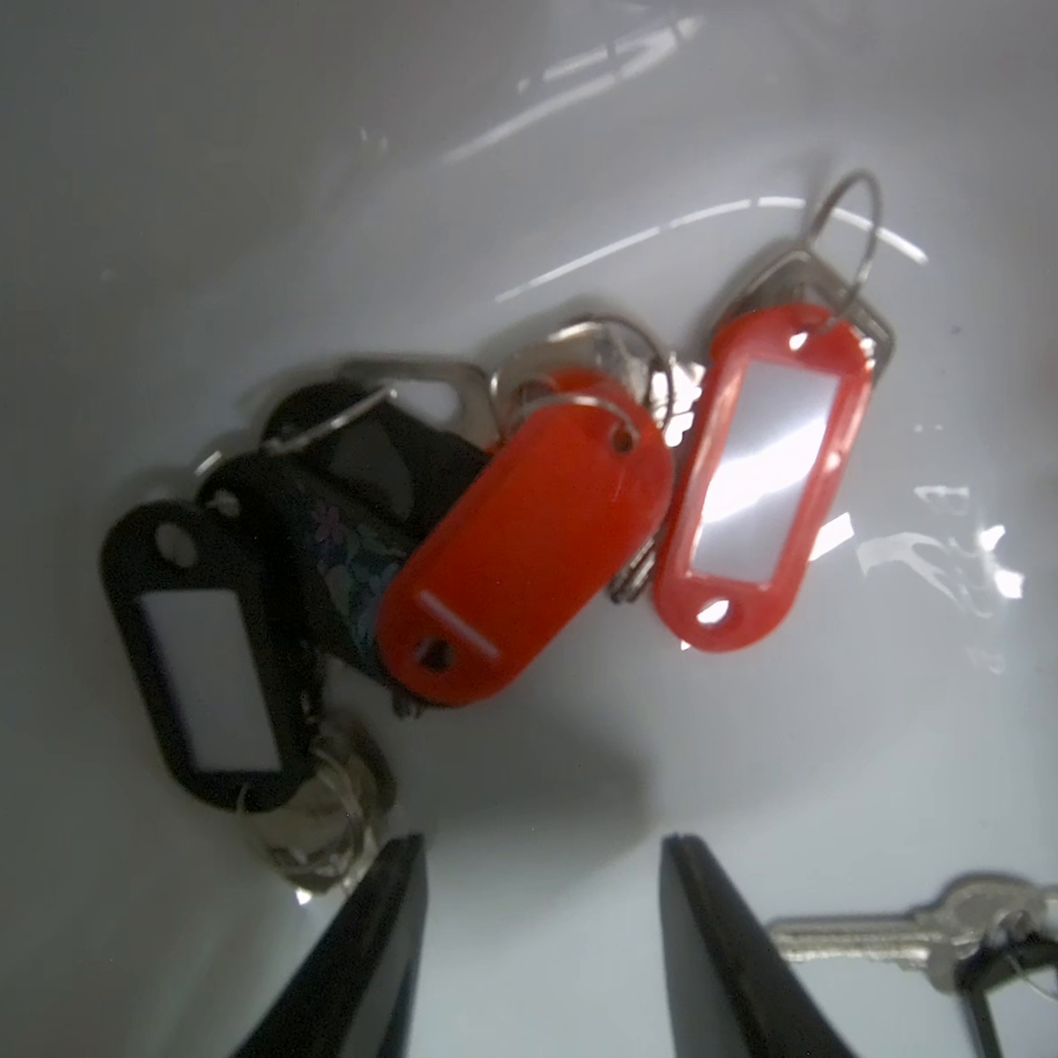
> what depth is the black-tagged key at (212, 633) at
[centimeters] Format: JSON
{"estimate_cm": 9.3}
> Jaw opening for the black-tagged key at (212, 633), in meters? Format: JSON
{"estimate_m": 0.027}
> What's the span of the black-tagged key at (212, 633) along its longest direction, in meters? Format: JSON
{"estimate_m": 0.052}
